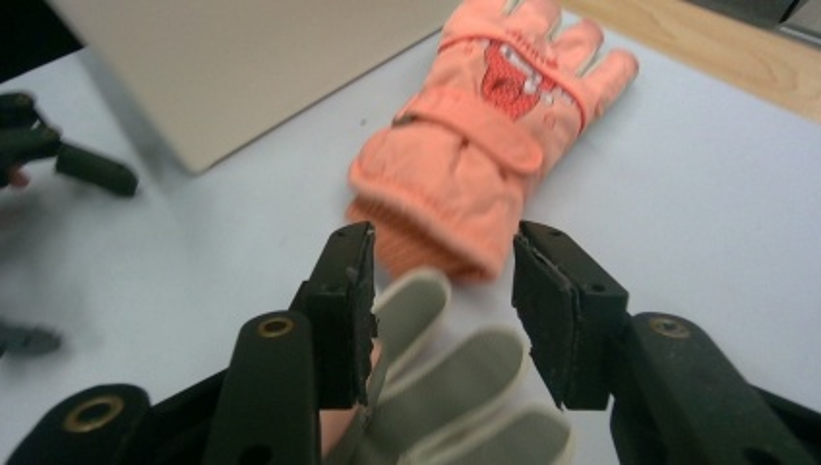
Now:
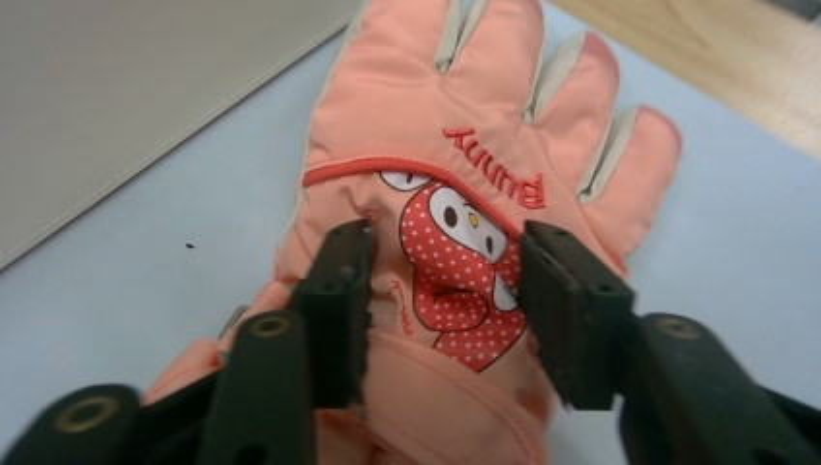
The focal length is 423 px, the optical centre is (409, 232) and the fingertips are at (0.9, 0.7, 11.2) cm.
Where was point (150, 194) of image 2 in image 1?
[336, 104]
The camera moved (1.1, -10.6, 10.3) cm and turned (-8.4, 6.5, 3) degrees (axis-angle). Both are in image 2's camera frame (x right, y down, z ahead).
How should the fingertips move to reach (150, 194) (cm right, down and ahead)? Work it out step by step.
In image 1: (336, 104)
Lens distortion: small
Corrected for the turn = (336, 104) rotated by (8.4, -6.5, -3) degrees = (270, 34)
Parallax in y = 34 − 194 = -160 px
Pixels from centre = 34 − 232 = -198 px
Depth = (focal length × move down − pixels from centre × move ahead) / parallax = (423 × (-10.6) − (-198) × 10.3) / (-160) = (-4483.8 − (-2039.4)) / (-160) = -2444.4 / (-160) = 15.3 cm
Right of the camera = (x − centre x) × depth / focal length = (150 − 409) × 15.3 / 423 = -9.4 cm
Down from the camera = (y − centre y) × depth / focal length = (194 − 232) × 15.3 / 423 = -1.4 cm
Offset = (right, down, depth) − fingertips = (-9.4, -1.4, 15.3) − (0.9, 0.7, 11.2) = (-10.3, -2.1, 4.1) cm
Between the fingers? no
